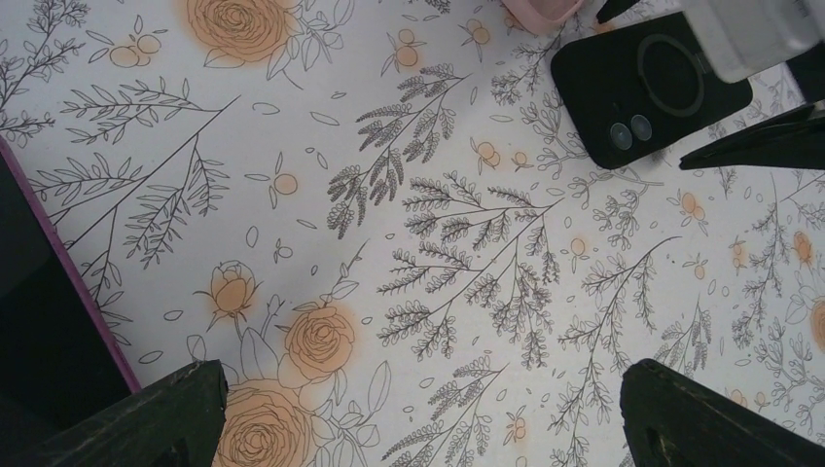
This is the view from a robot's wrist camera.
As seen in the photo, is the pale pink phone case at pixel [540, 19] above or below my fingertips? The pale pink phone case at pixel [540, 19] appears above the fingertips in the photo.
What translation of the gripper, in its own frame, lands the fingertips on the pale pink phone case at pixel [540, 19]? The fingertips need to go 6.5 centimetres right, 8.0 centimetres up and 18.7 centimetres forward.
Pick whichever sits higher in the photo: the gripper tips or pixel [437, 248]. In the photo, pixel [437, 248] appears higher than the gripper tips.
